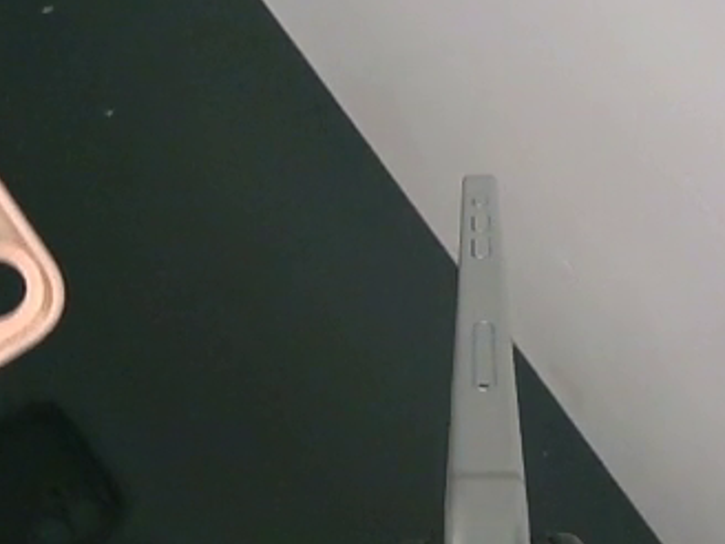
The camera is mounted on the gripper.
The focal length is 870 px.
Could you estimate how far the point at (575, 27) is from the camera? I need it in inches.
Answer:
21.2 inches
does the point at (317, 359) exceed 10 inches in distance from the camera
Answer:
yep
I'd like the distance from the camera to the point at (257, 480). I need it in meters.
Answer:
0.480 meters
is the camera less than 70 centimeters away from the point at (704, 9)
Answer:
yep
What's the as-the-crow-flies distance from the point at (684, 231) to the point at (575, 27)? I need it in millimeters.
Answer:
146 millimeters
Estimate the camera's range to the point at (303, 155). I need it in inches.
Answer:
25.0 inches
